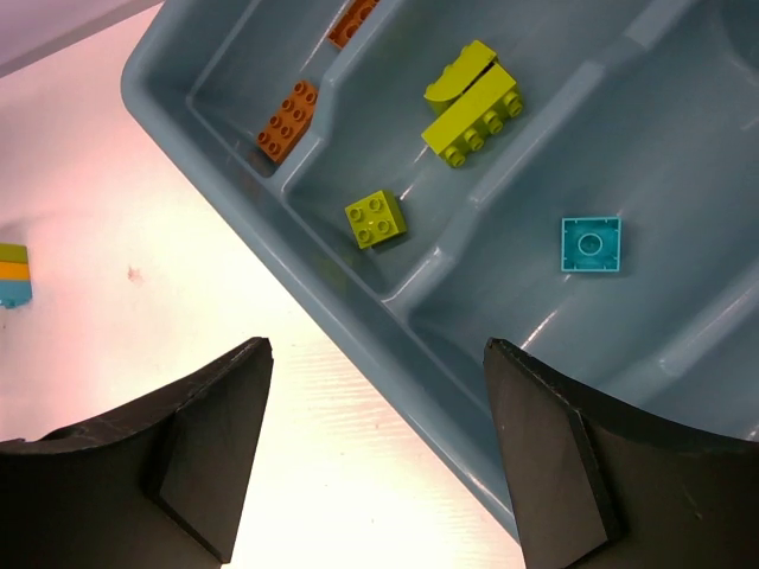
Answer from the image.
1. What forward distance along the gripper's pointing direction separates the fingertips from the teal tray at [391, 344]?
6.0 cm
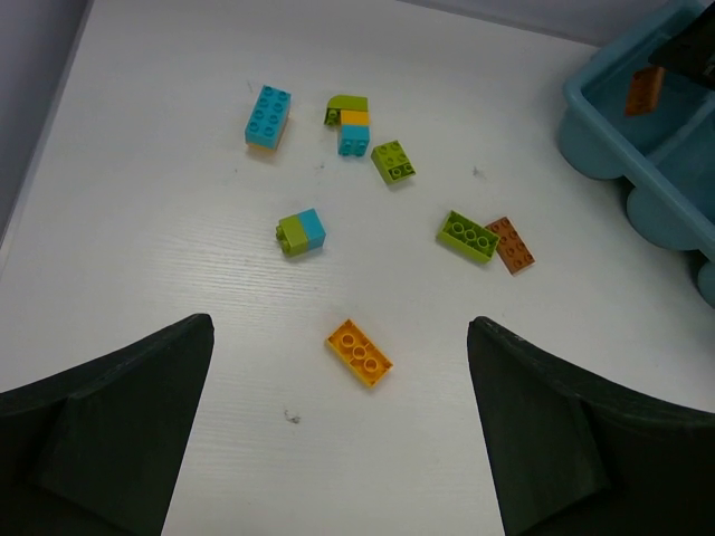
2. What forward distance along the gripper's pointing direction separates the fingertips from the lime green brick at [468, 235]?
26.2 cm
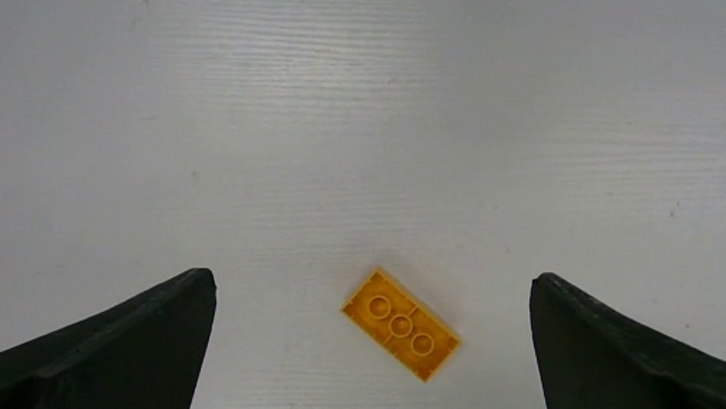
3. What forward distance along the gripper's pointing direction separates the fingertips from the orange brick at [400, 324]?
7.2 cm
